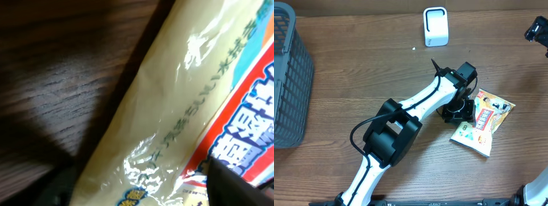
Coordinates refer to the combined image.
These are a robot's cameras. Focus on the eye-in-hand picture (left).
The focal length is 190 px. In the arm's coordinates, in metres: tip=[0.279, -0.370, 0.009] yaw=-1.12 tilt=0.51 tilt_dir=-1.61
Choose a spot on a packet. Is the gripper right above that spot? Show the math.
Packet: pixel (171, 103)
Spot straight below the gripper: (135, 169)
Offset right in the image ≈ 0.017 m
Offset up in the image ≈ 0.037 m
Image right, in the arm's axes = (cos(yaw), sin(yaw)) = (cos(-1.12), sin(-1.12)) = (0.436, -0.900)
Image up, in the arm's axes = (-sin(yaw), cos(yaw)) = (0.900, 0.436)
Move = offset right · image right + offset up · image up = 0.017 · (0.436, -0.900) + 0.037 · (0.900, 0.436) = (0.041, 0.001) m
Target = tip + move = (0.279, -0.370) + (0.041, 0.001) = (0.320, -0.369) m
Distance to move = √(0.041² + 0.001²) = 0.041 m
Lined up (within 0.02 m)? 0.041 ≥ 0.02, so no
